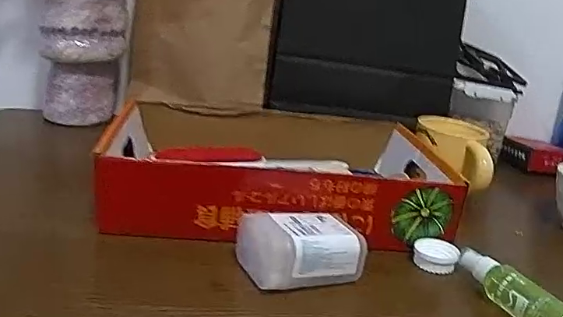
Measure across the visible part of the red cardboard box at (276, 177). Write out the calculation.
Physical size: about 32.4 cm
Edges: (94, 166), (466, 189)
Apparent size = sqrt((466 - 94)^2 + (189 - 166)^2) = 373 px
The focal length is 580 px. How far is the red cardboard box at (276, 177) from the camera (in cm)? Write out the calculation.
Distance from the camera = focal length * physical size / apparent size = 580 * 32.4 / 373 = 50.4 cm
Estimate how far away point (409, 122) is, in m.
0.820
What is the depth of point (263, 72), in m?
0.798
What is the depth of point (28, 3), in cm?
78.3
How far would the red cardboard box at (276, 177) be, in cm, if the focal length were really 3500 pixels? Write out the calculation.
Distance from the camera = focal length * physical size / apparent size = 3500 * 32.4 / 373 = 304.0 cm
